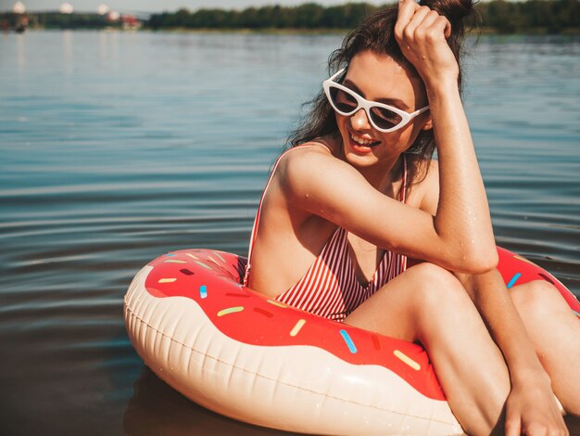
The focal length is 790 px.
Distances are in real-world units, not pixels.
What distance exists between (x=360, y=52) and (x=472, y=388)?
1351mm

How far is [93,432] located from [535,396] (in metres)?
1.68

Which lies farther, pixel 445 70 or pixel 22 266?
pixel 22 266

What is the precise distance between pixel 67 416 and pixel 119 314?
1.17 metres

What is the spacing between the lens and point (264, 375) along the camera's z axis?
2889 mm

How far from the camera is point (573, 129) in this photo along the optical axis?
1124 centimetres

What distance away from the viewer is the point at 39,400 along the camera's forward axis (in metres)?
3.36

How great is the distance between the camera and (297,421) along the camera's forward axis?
9.53 ft

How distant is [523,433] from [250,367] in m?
0.98

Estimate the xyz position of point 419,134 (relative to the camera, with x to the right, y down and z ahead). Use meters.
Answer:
(0.56, -0.36, 3.42)

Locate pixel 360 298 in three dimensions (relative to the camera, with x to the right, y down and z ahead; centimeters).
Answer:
(31, 35, 345)

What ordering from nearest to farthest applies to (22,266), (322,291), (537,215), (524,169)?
(322,291)
(22,266)
(537,215)
(524,169)

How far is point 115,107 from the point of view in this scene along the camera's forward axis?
46.8ft

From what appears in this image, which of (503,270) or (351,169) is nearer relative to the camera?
(351,169)

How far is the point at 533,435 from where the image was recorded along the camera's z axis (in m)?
2.54

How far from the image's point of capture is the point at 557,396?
298 cm

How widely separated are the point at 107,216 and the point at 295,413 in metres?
3.85

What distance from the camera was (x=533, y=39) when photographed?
5006cm

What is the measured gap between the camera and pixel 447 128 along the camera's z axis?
2904mm

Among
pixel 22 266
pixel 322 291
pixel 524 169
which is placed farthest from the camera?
pixel 524 169

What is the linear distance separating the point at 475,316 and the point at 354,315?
510mm

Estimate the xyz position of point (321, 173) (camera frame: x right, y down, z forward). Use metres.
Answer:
(0.12, -0.16, 2.95)

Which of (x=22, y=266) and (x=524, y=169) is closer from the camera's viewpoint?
(x=22, y=266)
